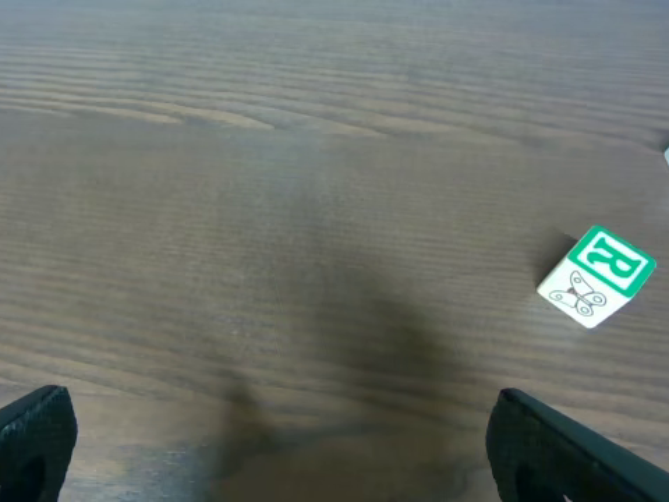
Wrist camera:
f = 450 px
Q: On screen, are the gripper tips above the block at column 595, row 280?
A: no
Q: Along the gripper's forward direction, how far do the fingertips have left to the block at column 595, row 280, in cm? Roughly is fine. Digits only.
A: 10
